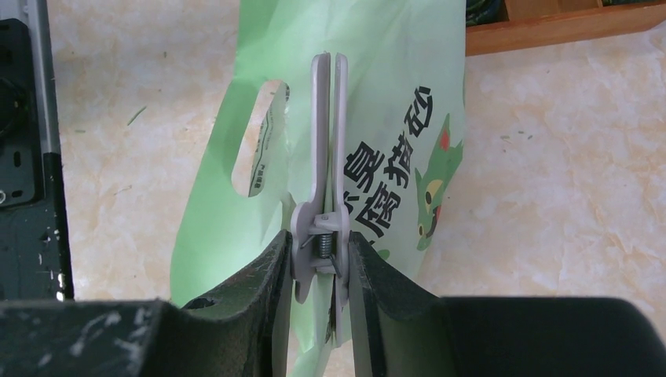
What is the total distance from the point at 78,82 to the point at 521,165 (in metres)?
0.47

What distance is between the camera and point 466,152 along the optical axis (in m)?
0.34

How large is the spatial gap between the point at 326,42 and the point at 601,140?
32.4 cm

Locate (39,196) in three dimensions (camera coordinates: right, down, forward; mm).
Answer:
(-294, 6, 336)

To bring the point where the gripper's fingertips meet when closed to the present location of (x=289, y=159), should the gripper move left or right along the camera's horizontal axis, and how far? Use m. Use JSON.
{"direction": "left", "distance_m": 0.020}

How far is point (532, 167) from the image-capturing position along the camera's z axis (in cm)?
34.0

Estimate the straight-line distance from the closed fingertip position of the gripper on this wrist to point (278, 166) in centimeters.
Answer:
6.3

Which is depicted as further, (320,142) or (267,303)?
(320,142)

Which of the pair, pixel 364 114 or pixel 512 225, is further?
pixel 512 225

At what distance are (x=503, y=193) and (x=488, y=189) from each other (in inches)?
0.57

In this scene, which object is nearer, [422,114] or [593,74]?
[422,114]

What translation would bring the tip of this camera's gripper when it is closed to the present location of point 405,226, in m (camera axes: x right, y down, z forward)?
(0.048, 0.001, 0.060)

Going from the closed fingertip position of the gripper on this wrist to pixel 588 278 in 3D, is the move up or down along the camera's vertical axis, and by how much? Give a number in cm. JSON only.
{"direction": "down", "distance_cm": 6.4}

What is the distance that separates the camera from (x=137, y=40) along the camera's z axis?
363 millimetres

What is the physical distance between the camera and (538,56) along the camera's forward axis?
0.35 meters

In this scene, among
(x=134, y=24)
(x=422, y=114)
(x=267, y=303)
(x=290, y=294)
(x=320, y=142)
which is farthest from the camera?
(x=134, y=24)

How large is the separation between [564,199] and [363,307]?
334mm

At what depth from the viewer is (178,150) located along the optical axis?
346 mm

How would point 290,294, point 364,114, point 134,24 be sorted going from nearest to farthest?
point 290,294 < point 364,114 < point 134,24

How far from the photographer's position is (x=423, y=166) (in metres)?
0.21

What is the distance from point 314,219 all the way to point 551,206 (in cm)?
29.7

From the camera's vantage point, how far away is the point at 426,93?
0.19m

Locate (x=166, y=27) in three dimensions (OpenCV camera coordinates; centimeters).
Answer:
(-18.0, -17.8, 36.5)

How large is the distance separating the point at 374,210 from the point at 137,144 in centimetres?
28.3

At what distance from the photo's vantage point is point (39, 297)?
1.069ft

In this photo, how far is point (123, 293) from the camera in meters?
0.33

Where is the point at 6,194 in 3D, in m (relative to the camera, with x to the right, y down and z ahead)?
(-0.322, 0.003, 0.332)
